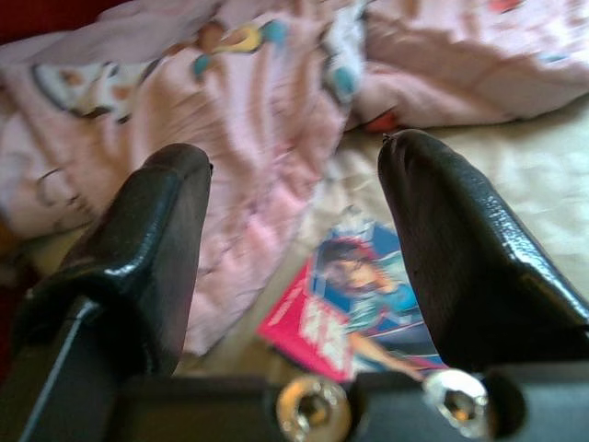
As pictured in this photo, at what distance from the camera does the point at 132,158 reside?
0.349m

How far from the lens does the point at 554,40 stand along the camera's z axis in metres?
0.534

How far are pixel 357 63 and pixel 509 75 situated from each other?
0.589ft

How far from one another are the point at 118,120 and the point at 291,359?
30.6 centimetres

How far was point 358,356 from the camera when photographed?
27.4 centimetres

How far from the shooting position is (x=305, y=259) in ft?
1.113

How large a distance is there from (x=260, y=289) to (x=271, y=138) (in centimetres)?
15.0

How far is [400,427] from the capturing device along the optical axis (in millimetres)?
43

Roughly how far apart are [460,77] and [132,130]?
37.7 cm

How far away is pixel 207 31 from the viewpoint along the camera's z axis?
1.840 feet

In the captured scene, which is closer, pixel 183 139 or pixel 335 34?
pixel 183 139

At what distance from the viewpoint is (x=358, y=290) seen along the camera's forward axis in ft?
1.009

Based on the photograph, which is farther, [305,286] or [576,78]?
[576,78]

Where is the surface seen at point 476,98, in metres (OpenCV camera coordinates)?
(0.221, -0.144, 0.434)

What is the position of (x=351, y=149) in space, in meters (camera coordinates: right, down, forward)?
(0.069, -0.079, 0.423)

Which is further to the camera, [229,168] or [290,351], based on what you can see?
[229,168]

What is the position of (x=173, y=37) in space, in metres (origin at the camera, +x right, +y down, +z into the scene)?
(-0.178, -0.273, 0.550)

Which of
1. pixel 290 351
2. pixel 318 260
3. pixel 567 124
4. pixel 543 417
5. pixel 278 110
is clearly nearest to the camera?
pixel 543 417

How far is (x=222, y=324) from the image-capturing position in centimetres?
30.0

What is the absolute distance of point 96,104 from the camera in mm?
407

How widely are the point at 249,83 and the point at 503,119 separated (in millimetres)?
308

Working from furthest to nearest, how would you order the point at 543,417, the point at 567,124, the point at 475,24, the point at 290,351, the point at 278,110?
the point at 475,24, the point at 567,124, the point at 278,110, the point at 290,351, the point at 543,417

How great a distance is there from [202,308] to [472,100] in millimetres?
384
